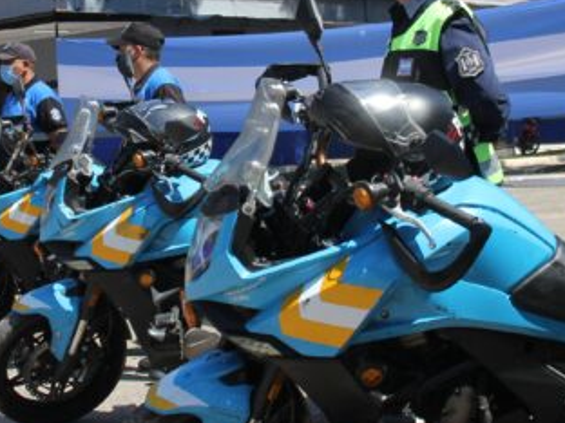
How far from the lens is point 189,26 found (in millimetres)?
29185

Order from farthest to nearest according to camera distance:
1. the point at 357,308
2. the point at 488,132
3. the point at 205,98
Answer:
the point at 205,98, the point at 488,132, the point at 357,308

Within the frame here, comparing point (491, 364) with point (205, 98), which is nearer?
point (491, 364)

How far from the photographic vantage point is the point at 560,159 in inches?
1080

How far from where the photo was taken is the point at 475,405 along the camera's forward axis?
355 centimetres

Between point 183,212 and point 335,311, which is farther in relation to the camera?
point 183,212

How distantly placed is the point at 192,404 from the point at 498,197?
3.50 feet

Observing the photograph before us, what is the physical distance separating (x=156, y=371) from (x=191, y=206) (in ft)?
2.55

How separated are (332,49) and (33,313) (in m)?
10.7

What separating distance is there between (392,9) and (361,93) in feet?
5.24

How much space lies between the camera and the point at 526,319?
350 cm

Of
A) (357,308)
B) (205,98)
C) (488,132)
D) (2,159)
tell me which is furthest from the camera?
(205,98)

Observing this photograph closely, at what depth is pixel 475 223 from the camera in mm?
3265

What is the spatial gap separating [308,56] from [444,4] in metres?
11.5

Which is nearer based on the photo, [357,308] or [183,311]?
[357,308]

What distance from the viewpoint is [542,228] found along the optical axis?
3577 mm

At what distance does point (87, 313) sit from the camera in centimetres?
538

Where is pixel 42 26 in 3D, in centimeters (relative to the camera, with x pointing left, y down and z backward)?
(466, -360, -2377)

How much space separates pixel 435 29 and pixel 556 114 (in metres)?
9.85

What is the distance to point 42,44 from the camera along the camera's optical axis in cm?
2670

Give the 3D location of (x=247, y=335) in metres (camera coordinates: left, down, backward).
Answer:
(0.10, 0.35, -3.59)

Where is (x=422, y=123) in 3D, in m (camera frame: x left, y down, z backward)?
(-0.39, -0.25, -3.49)

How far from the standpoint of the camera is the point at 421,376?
3.60 metres
